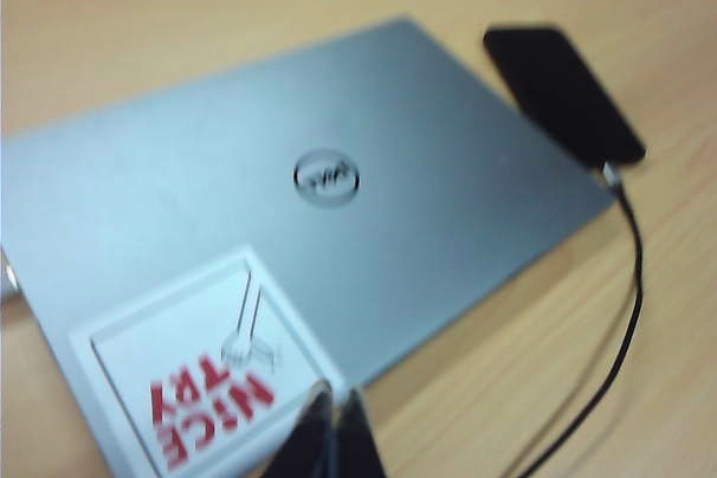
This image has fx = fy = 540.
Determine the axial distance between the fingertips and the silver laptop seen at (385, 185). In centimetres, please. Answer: 22.8 centimetres
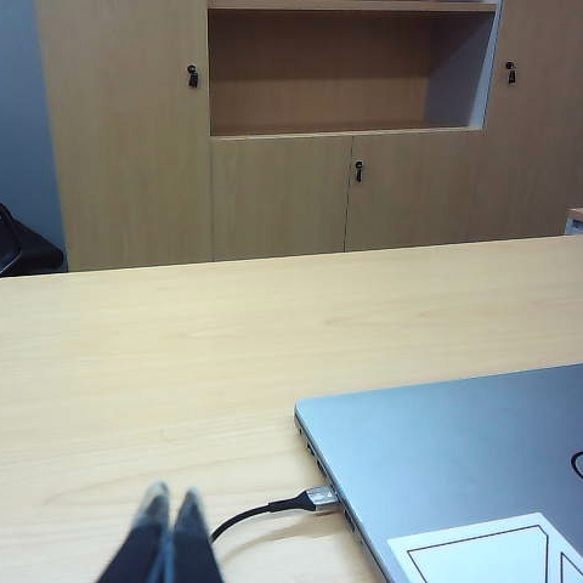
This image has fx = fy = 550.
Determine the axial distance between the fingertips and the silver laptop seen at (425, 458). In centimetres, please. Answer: 18.7 centimetres
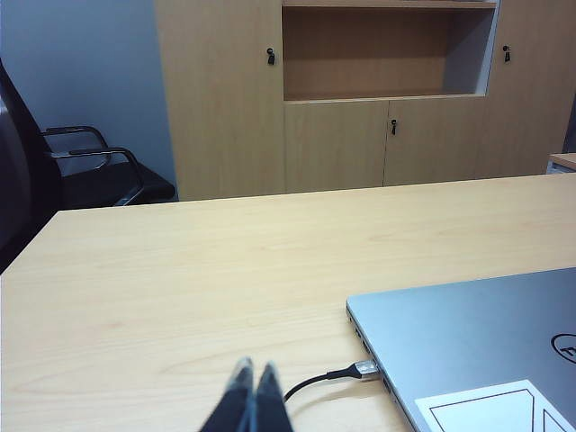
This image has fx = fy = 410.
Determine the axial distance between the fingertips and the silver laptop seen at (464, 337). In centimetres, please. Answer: 19.1 centimetres
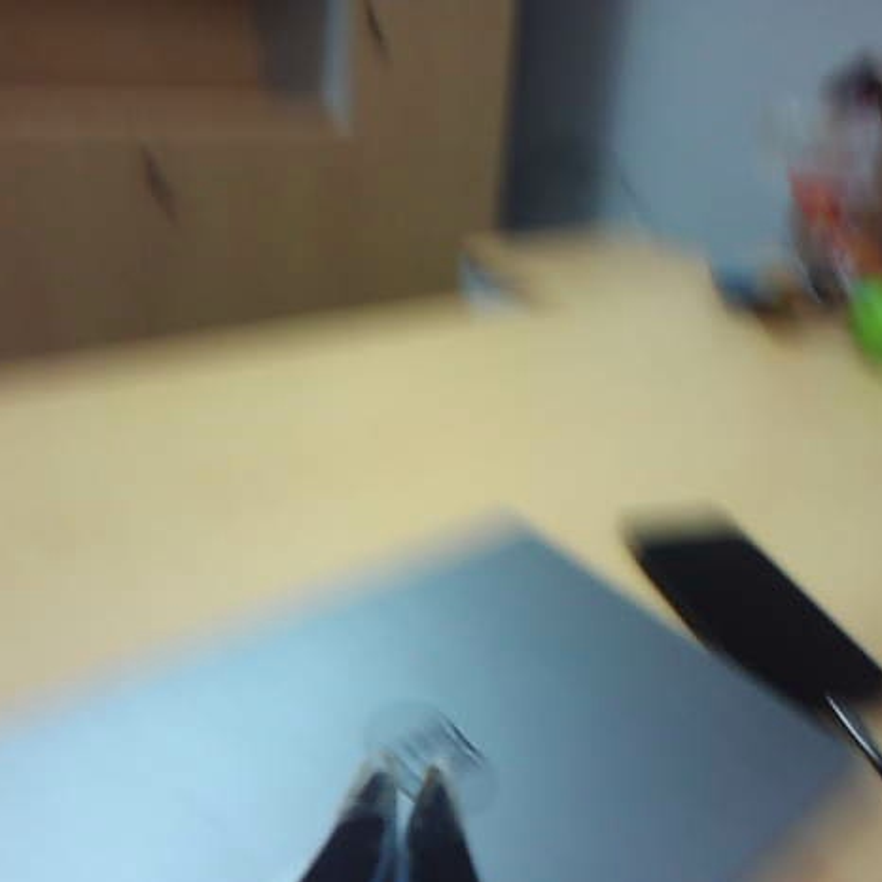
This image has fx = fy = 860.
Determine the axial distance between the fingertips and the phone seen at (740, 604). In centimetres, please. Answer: 33.0 centimetres
